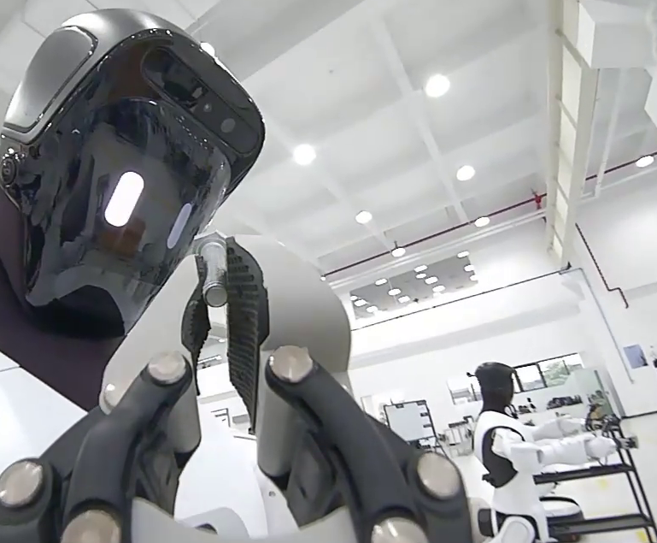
Q1. Which one is closer up, the spot at (622, 509) or the spot at (651, 211)? Answer in a sentence.
A1. From the camera's viewpoint, the closer of the spot at (622, 509) and the spot at (651, 211) is the spot at (622, 509).

Q2. Determine whether the spot at (610, 53) is positioned at a distance of less than 2.6 m from the camera.
A2. No

Q3. How far apart, point to point, are the spot at (628, 247) and the spot at (440, 180)? Roughly is fine. Answer in a sentence.
A3. The distance of the spot at (628, 247) from the spot at (440, 180) is about 3.1 m.

Q4. Work out how far the spot at (651, 211) is from the spot at (610, 53). Roughly is fine. Answer in a sentence.
A4. The spot at (610, 53) lies at a distance from the spot at (651, 211) of about 3.8 m.

Q5. What's the camera depth reading for the spot at (628, 247)? Roughly is fine. Answer in a sentence.
A5. The distance from the camera to the spot at (628, 247) is 6.7 m.

Q6. how far between the spot at (290, 75) and the spot at (622, 509)
Roughly is fine. Reply in plain English.
A6. Straight-line distance, the spot at (290, 75) to the spot at (622, 509): 4.7 m.

Q7. How far back is the spot at (440, 180) relative to the spot at (290, 75), as seen by the camera? Roughly is fine. Answer in a sentence.
A7. From the camera, the spot at (440, 180) is more distant than the spot at (290, 75) by 2.1 m.

Q8. Depth to the spot at (584, 489), please. Roughly is fine. Answer in a sentence.
A8. The spot at (584, 489) is at a depth of 3.8 m.

